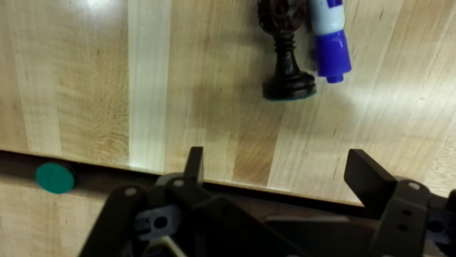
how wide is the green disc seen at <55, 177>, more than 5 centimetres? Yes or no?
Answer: no
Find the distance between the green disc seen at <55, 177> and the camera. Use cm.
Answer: roughly 19.8 centimetres
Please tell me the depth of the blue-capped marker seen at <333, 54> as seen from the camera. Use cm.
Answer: roughly 14.3 centimetres
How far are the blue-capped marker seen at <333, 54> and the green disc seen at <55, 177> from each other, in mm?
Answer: roughly 211 millimetres
